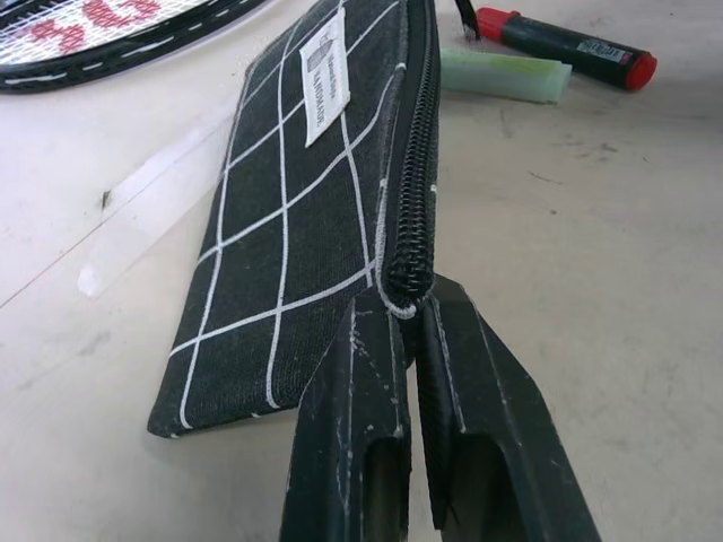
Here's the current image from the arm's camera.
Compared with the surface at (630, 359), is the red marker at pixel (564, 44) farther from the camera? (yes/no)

Yes.

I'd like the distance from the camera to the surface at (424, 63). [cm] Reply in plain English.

The depth at the surface at (424, 63) is 12.2 centimetres.

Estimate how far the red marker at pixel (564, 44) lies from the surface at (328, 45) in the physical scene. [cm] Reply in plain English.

In the real scene, the surface at (328, 45) and the red marker at pixel (564, 44) are separated by 14.0 centimetres, point to point.

